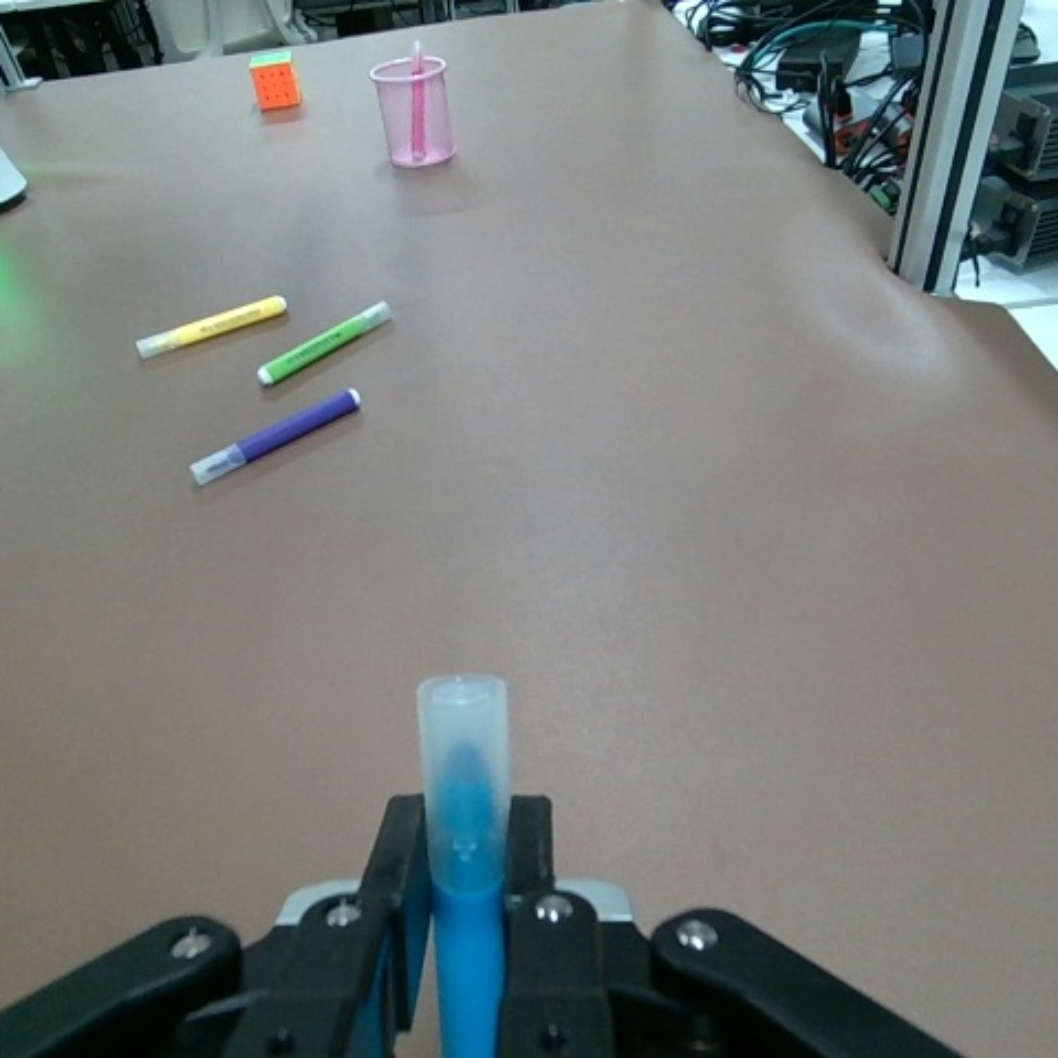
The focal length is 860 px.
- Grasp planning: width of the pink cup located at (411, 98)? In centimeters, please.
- It measures about 7.5 cm.
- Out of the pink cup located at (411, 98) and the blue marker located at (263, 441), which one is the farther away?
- The pink cup is farther.
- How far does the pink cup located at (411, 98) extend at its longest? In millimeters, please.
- My estimate is 123 mm.
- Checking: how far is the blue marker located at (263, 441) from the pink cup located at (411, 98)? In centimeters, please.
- 56.7 cm or so.
